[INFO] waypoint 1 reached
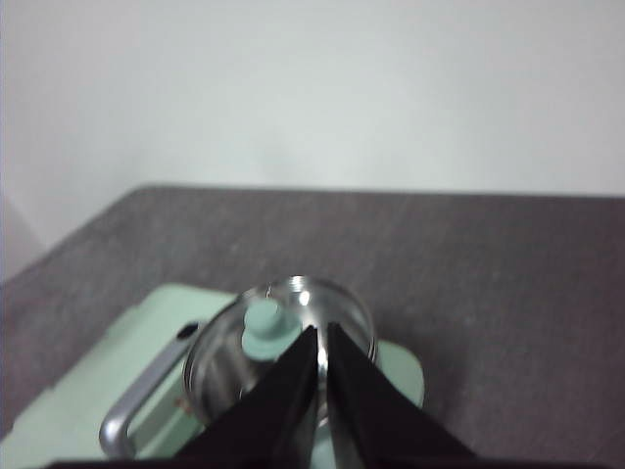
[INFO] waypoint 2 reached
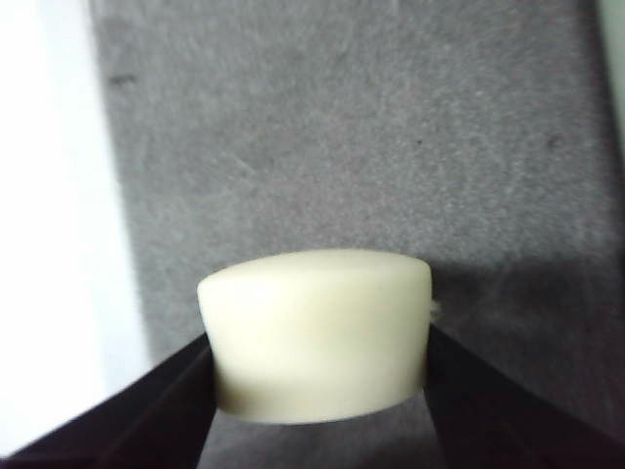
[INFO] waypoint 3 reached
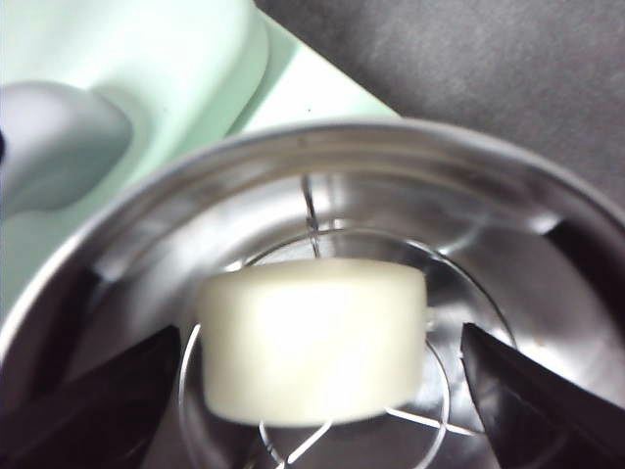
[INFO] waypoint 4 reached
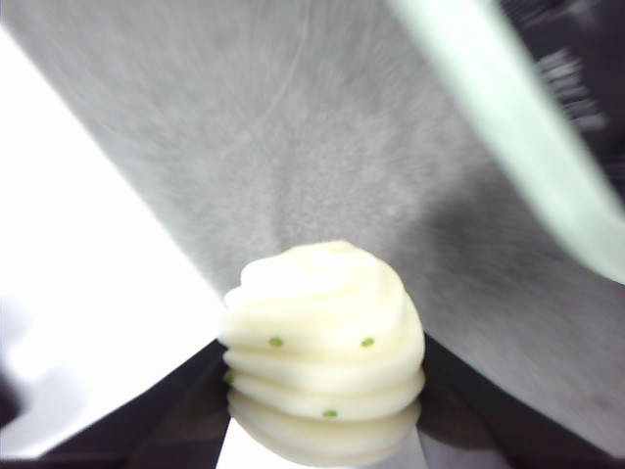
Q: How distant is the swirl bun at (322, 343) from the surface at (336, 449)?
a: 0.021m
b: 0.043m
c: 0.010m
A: a: 0.021m
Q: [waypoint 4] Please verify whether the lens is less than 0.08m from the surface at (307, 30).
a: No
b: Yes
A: a: No
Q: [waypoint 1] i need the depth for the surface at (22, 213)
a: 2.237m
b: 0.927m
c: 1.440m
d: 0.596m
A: c: 1.440m
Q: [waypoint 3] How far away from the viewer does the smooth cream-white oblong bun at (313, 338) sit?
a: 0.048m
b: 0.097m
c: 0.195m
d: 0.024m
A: b: 0.097m
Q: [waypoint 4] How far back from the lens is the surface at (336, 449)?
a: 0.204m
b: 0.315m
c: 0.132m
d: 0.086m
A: d: 0.086m
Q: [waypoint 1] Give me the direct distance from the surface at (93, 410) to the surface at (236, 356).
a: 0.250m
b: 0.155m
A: b: 0.155m
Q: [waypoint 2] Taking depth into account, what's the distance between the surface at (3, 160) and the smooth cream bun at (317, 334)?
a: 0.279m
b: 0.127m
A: b: 0.127m
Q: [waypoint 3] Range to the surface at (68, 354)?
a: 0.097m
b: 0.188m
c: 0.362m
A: a: 0.097m
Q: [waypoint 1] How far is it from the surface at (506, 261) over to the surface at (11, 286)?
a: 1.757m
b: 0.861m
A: b: 0.861m
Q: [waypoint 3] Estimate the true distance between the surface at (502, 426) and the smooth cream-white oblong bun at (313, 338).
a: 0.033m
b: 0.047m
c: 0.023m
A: b: 0.047m
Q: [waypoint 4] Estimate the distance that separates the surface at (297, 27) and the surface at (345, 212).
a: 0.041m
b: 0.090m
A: b: 0.090m
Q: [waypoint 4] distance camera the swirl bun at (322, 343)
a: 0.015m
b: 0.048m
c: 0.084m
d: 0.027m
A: c: 0.084m
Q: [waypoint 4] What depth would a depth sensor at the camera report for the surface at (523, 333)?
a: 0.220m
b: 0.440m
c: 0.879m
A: a: 0.220m
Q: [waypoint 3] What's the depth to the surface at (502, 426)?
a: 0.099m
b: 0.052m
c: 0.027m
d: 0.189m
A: a: 0.099m
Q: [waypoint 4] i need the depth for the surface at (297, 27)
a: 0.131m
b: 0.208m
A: b: 0.208m
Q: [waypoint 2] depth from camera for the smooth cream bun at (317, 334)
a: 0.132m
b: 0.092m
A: b: 0.092m
